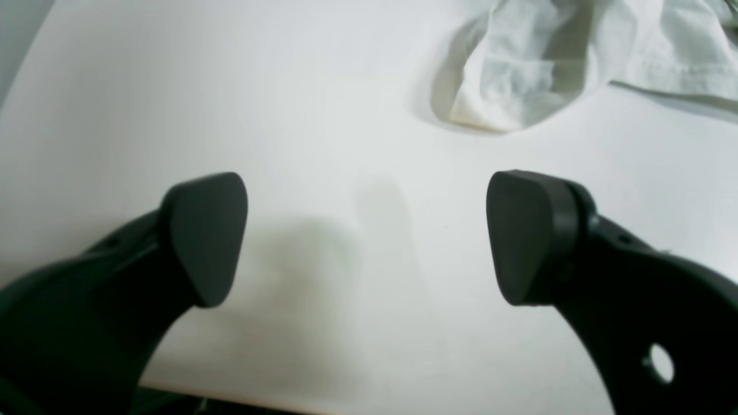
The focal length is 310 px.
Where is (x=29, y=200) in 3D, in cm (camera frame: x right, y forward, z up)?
(-27.5, 24.3, 0.8)

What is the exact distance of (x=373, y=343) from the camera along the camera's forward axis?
17.3 cm

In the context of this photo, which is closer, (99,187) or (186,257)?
(186,257)

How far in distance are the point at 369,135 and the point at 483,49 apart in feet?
0.305

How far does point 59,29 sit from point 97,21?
0.043 meters

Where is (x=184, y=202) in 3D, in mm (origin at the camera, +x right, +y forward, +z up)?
(-44, 72, 2)

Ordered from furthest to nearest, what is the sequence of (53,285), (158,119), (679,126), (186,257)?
(158,119), (679,126), (186,257), (53,285)

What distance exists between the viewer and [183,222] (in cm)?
7.2

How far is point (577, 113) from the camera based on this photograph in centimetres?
18.8

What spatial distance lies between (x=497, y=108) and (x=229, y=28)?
9.04 inches

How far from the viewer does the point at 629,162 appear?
0.175 meters

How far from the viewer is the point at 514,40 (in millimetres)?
205

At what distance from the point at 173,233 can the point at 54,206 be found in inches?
10.48

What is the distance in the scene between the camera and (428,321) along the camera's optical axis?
0.171m

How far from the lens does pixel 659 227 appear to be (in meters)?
0.163

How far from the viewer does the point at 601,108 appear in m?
0.187

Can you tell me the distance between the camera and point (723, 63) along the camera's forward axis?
183 millimetres

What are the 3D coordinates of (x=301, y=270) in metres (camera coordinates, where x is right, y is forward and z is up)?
(-0.045, 0.191, -0.037)

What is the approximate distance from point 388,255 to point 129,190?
20.1 centimetres

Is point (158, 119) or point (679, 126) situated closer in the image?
point (679, 126)

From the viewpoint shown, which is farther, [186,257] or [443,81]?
[443,81]

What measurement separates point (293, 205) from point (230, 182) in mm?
113

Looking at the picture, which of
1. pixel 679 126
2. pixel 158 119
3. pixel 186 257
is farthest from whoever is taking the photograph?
pixel 158 119
